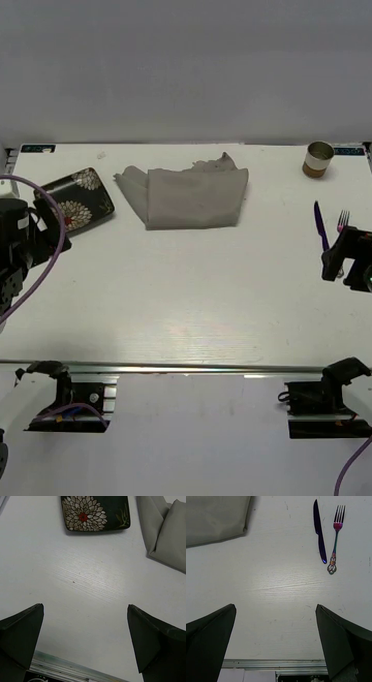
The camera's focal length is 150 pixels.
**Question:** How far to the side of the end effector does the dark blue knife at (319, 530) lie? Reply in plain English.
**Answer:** 4.6 in right, approximately.

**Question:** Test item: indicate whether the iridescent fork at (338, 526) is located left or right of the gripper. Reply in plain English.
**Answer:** Confirmed: right.

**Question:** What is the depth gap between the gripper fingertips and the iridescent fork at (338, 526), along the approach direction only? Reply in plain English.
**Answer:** Looks like 13.8 in.

